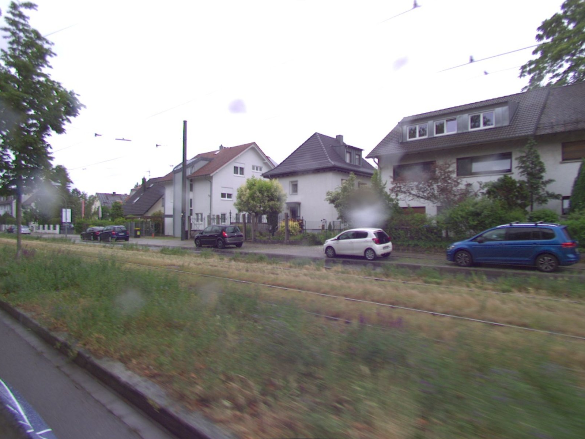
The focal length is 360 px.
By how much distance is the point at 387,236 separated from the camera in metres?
17.8

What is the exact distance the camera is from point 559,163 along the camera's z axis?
1931 centimetres

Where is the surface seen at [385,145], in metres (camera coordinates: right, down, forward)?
(7.10, -5.44, 27.49)

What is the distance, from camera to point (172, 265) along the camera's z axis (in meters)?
14.4

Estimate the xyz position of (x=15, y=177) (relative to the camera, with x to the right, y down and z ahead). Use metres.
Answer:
(-7.38, -1.08, 9.96)

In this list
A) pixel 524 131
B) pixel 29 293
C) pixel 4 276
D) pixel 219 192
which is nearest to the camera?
pixel 29 293

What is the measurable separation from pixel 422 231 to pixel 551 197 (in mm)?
6644

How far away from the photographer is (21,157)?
963 centimetres

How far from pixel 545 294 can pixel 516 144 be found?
51.6ft

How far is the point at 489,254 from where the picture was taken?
13569mm

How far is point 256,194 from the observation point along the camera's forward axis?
102ft

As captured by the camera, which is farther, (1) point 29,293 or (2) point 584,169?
(2) point 584,169

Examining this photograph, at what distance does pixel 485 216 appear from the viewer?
1669cm

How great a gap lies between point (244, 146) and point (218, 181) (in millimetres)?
6194

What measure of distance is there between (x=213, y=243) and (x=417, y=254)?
13.5 meters

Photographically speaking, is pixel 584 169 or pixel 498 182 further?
pixel 498 182

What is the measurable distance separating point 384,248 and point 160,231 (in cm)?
3529

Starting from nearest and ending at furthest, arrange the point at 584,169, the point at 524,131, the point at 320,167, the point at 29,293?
the point at 29,293 < the point at 584,169 < the point at 524,131 < the point at 320,167

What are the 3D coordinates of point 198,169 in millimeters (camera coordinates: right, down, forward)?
(-11194, -5836, 43999)

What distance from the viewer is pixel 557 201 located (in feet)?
63.5

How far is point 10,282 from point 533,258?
50.4ft

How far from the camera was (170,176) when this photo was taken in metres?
48.0

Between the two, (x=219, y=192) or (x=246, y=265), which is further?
(x=219, y=192)
